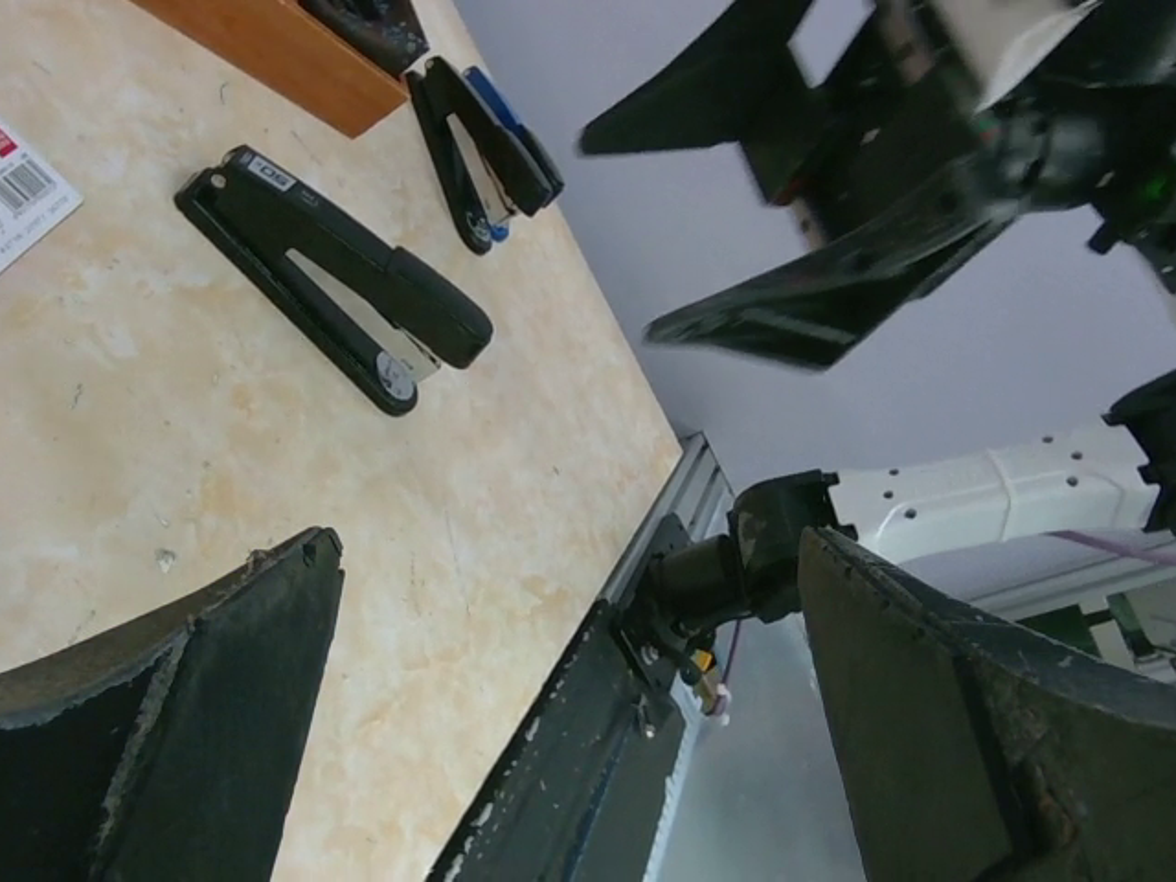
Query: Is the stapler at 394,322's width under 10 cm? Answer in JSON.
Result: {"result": true}
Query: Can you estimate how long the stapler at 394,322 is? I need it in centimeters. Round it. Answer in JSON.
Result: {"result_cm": 14}
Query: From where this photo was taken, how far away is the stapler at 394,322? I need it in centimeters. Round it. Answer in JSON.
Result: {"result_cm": 39}
